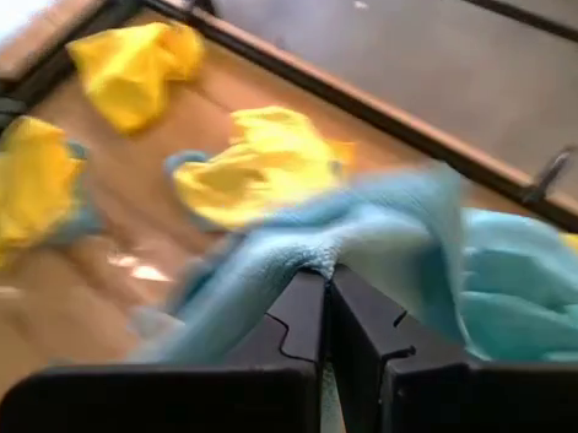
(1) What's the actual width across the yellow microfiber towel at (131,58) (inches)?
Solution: 7.7 in or so.
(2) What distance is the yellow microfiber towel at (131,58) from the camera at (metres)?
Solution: 0.599 m, roughly.
